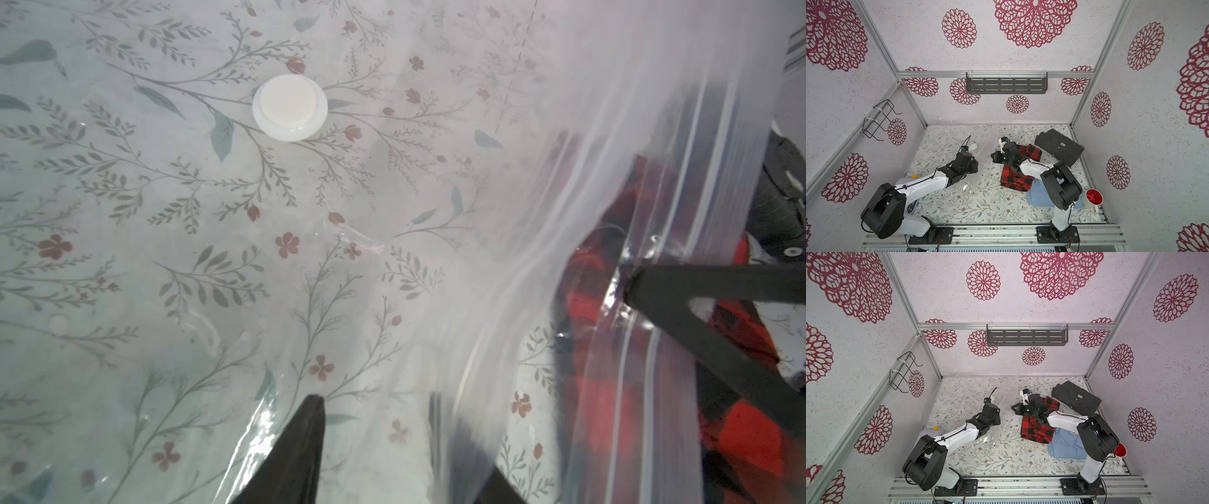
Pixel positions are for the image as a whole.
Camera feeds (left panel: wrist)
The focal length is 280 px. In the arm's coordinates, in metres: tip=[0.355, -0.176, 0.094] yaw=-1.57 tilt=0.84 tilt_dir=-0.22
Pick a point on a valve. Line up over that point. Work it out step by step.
Valve: pixel (289, 107)
Going straight down, the gripper lands at: (351, 385)
Offset right in the picture ~ -0.056 m
Offset up in the picture ~ 0.187 m
Picture right, in the arm's axes = (cos(yaw), sin(yaw)) = (cos(-1.57), sin(-1.57)) = (0.001, -1.000)
Picture up, in the arm's axes = (-sin(yaw), cos(yaw)) = (1.000, 0.001)
Move = offset right * picture right + offset up * picture up = -0.056 * (0.001, -1.000) + 0.187 * (1.000, 0.001) = (0.187, 0.056) m
Goal = tip + move = (0.355, -0.176) + (0.187, 0.056) = (0.542, -0.120) m
Length of the move = sqrt(0.187**2 + 0.056**2) = 0.195 m
Lined up before the move (within 0.02 m)? 0.195 >= 0.02, so no
